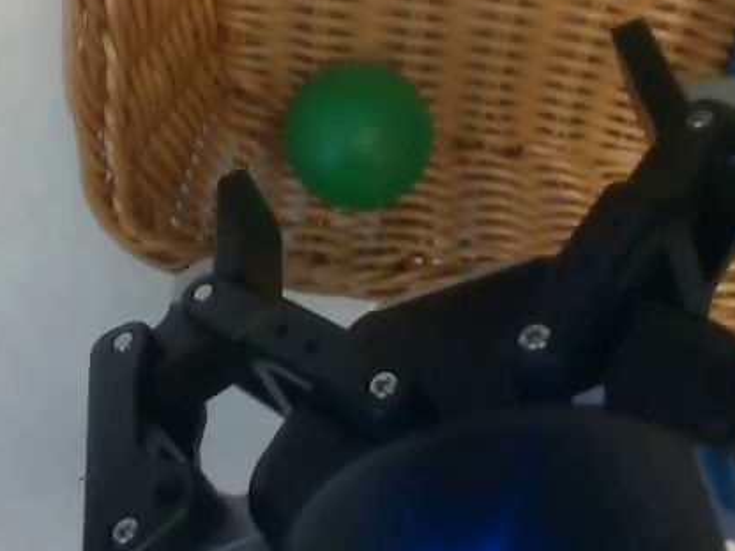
- Say how far the green ball @ (357,136) is from the woven basket @ (133,43). Reply in plain English.
- It comes to 6.9 centimeters.
- Say how far the spot at (37,438) is from the spot at (412,165). Reply in plain English.
- It comes to 21.4 centimeters.
- Say how far the spot at (688,2) is from the spot at (396,117). Reply in plain English.
- It comes to 9.0 centimeters.
- Say how far the spot at (594,94) is from the spot at (269,181). Reply in plain English.
- It comes to 10.3 centimeters.
- Roughly how much farther back than the woven basket @ (133,43) is the spot at (412,165)? Reply in plain English.
- About 4.3 centimeters further away.
- Where along the depth axis is the spot at (37,438), counting from the camera? Reply in plain English.
- About 43.5 centimeters from the camera.
- Compared with the spot at (269,181), is the spot at (94,27) closer to the camera? Yes or no?
- yes
- Does the spot at (688,2) fall at a range of less than 60 centimeters from the camera? Yes or no?
- yes
